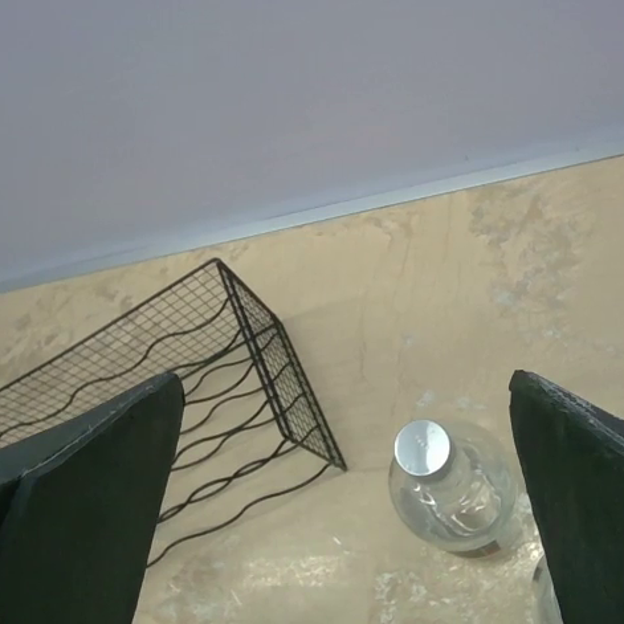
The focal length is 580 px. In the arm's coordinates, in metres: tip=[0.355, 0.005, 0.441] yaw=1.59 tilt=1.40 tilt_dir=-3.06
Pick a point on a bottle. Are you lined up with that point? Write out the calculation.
Bottle: pixel (447, 517)
Going straight down, the gripper lands at: (503, 601)
Offset right in the picture ≈ -0.018 m
Offset up in the picture ≈ 0.037 m
Picture right, in the arm's axes = (cos(yaw), sin(yaw)) = (cos(1.59), sin(1.59)) = (-0.019, 1.000)
Picture up, in the arm's axes = (-sin(yaw), cos(yaw)) = (-1.000, -0.019)
Move = offset right × picture right + offset up × picture up = -0.018 × (-0.019, 1.000) + 0.037 × (-1.000, -0.019) = (-0.037, -0.019) m
New position = tip + move = (0.355, 0.005) + (-0.037, -0.019) = (0.318, -0.014) m
Distance to move = √((-0.037)² + (-0.019)²) = 0.042 m
Lined up (within 0.02 m)? 0.042 ≥ 0.02, so no
